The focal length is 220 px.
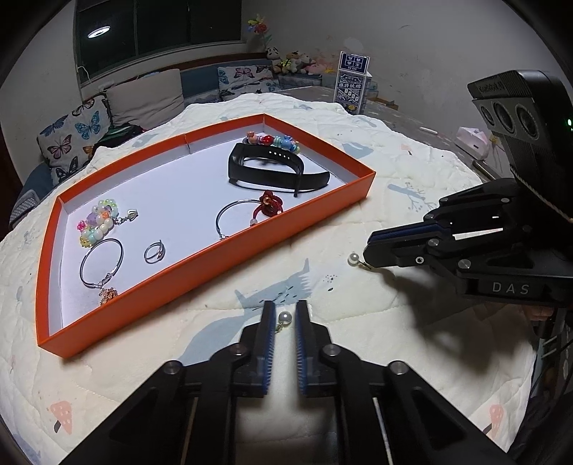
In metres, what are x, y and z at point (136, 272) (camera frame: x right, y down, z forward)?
(-0.109, 0.017, 0.131)

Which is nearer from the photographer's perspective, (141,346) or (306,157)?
(141,346)

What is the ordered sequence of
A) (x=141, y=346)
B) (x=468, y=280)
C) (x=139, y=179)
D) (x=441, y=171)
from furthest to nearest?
1. (x=441, y=171)
2. (x=139, y=179)
3. (x=141, y=346)
4. (x=468, y=280)

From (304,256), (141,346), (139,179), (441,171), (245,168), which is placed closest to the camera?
(141,346)

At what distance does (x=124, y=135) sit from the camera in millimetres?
918

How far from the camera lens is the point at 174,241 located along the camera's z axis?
15.1 cm

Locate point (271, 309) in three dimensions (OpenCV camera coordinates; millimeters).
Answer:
(-8, 32, 112)

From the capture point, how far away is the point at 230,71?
1450 millimetres

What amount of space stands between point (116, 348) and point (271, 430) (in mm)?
104

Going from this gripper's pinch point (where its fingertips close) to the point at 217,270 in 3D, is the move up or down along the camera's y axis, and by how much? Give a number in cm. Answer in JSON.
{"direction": "up", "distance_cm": 2.2}

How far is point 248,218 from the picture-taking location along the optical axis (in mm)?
170

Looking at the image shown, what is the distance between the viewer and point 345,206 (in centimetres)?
18.3

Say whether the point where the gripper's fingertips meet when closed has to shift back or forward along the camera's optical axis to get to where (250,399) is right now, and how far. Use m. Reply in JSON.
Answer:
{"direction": "back", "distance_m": 0.039}

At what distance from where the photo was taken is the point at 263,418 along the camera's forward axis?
0.09 metres

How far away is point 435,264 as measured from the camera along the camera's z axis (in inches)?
3.92

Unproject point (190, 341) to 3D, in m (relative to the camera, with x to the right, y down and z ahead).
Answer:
(-0.055, 0.052, 0.108)

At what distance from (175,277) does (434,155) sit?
375 mm

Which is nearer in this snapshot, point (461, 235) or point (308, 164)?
point (461, 235)

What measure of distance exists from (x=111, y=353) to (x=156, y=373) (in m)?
0.07

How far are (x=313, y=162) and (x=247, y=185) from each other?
0.08 m

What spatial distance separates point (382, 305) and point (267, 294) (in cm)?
7.3

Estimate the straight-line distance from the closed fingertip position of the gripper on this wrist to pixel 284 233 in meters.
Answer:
0.05

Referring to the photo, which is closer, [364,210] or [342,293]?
[342,293]

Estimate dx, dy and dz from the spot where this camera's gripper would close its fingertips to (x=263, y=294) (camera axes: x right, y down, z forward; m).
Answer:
(-0.014, -0.007, 0.002)

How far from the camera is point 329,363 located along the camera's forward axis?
7.3 cm

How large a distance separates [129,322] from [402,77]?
6.859ft

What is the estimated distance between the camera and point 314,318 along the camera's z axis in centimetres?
12.4
